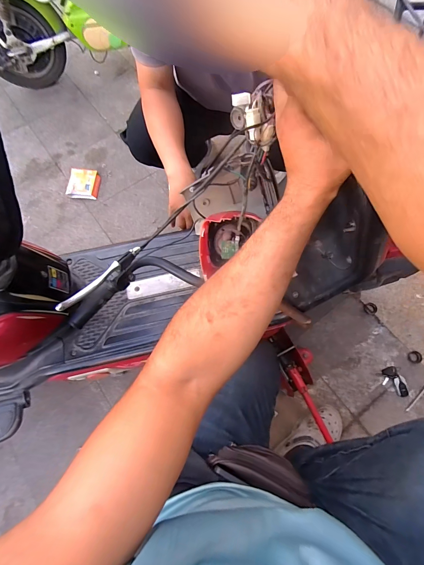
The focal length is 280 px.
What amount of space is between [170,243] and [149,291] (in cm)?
13.0

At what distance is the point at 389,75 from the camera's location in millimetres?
152

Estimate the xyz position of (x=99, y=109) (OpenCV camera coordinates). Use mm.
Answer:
(-533, -821, 1332)

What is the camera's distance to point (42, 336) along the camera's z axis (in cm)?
51.0

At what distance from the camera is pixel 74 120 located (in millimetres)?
1308

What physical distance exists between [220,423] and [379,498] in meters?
0.295

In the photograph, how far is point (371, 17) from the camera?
156 millimetres

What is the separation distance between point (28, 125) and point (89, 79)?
38.1 cm

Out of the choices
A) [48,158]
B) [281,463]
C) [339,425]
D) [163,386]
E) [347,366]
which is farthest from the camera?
[48,158]

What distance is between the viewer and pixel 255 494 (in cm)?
45.8

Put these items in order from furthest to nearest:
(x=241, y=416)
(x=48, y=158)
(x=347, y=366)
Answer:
(x=48, y=158) → (x=347, y=366) → (x=241, y=416)

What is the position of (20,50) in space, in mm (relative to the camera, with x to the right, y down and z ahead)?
(-823, -996, 1209)

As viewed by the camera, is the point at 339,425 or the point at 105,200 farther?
the point at 105,200

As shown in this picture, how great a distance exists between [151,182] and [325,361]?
3.185 feet

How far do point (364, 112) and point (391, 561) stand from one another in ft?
1.976

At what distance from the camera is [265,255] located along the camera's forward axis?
0.298m

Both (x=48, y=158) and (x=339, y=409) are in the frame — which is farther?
(x=48, y=158)

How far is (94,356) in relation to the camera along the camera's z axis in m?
0.608

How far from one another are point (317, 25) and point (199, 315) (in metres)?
0.243

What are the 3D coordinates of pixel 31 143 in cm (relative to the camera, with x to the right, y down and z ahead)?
(-81.4, -62.6, 127.0)

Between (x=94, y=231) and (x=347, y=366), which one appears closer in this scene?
(x=347, y=366)

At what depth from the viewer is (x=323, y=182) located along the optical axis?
27.9 centimetres

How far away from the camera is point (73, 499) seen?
20.5cm
